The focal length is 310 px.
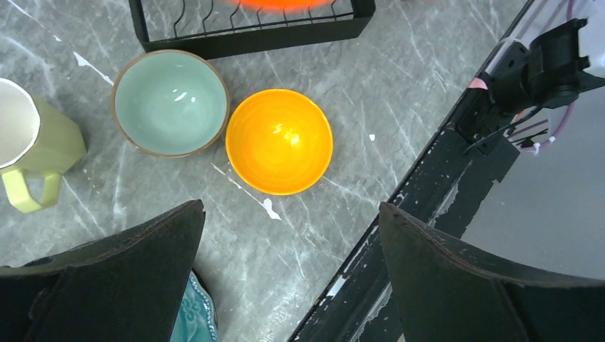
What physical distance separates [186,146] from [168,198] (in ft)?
0.251

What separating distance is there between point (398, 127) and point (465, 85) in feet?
0.463

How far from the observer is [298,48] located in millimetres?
433

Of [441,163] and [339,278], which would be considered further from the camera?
[441,163]

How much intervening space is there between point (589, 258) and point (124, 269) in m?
0.667

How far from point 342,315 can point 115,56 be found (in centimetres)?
44.0

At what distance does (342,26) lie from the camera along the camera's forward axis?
15.27 inches

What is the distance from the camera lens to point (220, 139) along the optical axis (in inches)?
15.64

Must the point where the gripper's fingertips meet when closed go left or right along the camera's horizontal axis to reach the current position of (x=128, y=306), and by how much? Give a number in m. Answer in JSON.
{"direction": "left", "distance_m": 0.043}

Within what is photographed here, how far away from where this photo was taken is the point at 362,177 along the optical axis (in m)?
0.431

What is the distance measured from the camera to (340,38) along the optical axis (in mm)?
417

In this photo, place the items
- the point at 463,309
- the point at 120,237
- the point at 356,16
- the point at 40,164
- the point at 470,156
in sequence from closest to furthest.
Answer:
the point at 463,309 → the point at 120,237 → the point at 40,164 → the point at 356,16 → the point at 470,156

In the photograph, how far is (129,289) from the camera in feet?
0.288

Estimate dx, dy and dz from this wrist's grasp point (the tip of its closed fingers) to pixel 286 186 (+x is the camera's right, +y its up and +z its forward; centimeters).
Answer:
(-1.2, 0.1, 22.1)

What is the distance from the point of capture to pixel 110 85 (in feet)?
1.239

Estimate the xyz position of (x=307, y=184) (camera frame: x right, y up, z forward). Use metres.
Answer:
(0.006, -0.013, 0.365)

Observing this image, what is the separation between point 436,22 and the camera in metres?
0.486

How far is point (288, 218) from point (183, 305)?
157 millimetres

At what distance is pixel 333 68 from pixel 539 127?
0.358 meters

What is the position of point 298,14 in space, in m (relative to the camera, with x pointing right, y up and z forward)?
(-0.004, 0.226, 0.436)

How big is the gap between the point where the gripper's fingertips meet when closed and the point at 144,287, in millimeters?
71

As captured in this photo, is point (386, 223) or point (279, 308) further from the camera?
point (279, 308)

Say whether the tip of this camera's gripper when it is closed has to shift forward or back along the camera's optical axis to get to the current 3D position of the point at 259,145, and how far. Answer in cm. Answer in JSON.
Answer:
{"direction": "forward", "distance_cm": 23.1}

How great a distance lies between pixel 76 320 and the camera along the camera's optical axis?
0.220 feet

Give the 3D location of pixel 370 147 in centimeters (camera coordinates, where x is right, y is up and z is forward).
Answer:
(9.8, 3.7, 43.9)

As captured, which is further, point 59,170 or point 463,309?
point 59,170

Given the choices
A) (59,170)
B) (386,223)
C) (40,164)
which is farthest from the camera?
(59,170)
